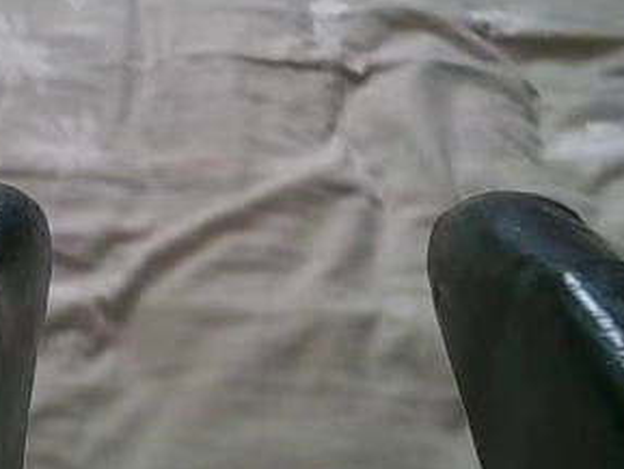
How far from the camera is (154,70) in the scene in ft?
1.918

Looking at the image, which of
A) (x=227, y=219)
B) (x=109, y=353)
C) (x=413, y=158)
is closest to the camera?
(x=109, y=353)

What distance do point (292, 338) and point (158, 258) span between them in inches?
3.31

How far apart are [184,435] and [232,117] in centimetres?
24.0

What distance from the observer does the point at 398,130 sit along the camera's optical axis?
1.934ft

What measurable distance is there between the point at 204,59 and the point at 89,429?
0.306 meters

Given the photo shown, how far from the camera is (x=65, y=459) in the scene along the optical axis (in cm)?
37.0

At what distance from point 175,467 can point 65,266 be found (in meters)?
0.126

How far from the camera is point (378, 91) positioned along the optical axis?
0.618m

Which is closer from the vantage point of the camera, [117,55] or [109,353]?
[109,353]

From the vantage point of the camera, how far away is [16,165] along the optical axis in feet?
1.608

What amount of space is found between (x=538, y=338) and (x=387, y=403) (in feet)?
1.172

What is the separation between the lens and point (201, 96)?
1.882 ft

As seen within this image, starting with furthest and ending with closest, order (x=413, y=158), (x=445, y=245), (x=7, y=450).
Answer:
(x=413, y=158) → (x=445, y=245) → (x=7, y=450)

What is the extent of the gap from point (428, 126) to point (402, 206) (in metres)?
0.088

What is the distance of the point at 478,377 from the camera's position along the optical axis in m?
0.097

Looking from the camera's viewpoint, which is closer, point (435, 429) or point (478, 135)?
point (435, 429)

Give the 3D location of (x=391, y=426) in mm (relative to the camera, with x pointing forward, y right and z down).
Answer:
(422, 35, 89)

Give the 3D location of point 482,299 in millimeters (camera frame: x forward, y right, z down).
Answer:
(94, 17, 7)

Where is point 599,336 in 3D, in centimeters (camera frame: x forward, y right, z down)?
(7.4, 2.2, 0.8)

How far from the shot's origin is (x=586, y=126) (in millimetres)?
644

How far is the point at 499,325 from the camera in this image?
0.295 ft

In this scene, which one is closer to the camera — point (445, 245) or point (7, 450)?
point (7, 450)
